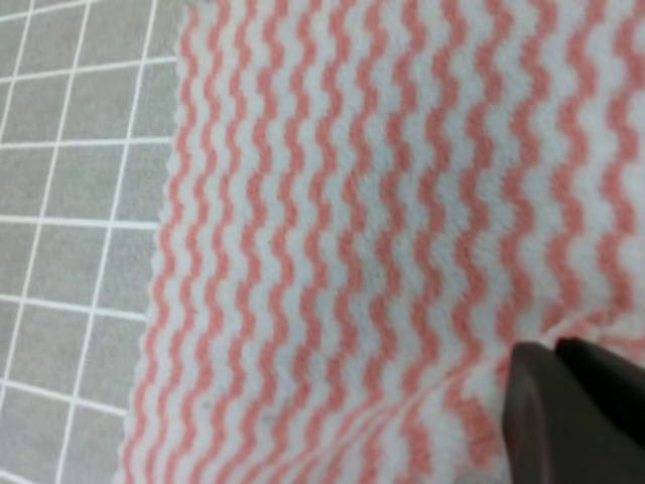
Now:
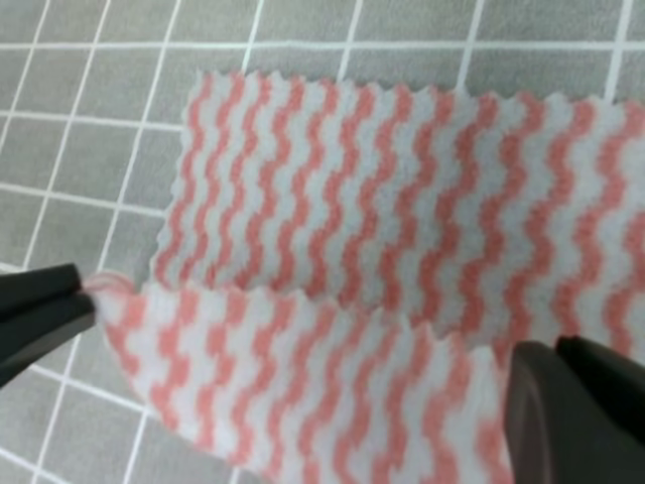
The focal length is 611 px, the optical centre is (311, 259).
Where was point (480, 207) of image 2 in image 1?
[474, 66]
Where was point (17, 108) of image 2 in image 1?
[19, 73]
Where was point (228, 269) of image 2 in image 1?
[239, 176]
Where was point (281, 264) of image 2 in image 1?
[290, 160]
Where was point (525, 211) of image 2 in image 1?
[517, 60]
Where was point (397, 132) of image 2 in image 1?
[387, 16]
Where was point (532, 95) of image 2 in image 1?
out of view
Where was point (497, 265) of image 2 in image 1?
[496, 116]
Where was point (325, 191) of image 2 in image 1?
[324, 84]
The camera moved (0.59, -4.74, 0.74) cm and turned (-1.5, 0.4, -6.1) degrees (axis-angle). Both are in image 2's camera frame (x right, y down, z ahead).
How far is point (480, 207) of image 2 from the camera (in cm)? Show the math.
Match in image 1: (474, 66)
Lens distortion: small
Corrected for the turn = (474, 66) rotated by (1.5, -0.4, 6.1) degrees = (491, 67)
Shift in y = 67 - 207 = -140 px
Pixels from centre = 67 - 259 = -192 px
Depth = (focal length × move down - pixels from centre × move ahead) / shift = (611 × (-4.74) - (-192) × 0.74) / (-140) = (-2896.14 - (-142.08)) / (-140) = -2754.06 / (-140) = 19.7 cm
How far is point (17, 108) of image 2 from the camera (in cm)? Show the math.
Match in image 1: (19, 73)
Lens distortion: small
Corrected for the turn = (19, 73) rotated by (1.5, -0.4, 6.1) degrees = (34, 24)
Shift in y = 24 - 108 = -84 px
Pixels from centre = 24 - 259 = -235 px
Depth = (focal length × move down - pixels from centre × move ahead) / shift = (611 × (-4.74) - (-235) × 0.74) / (-84) = (-2896.14 - (-173.9)) / (-84) = -2722.24 / (-84) = 32.4 cm
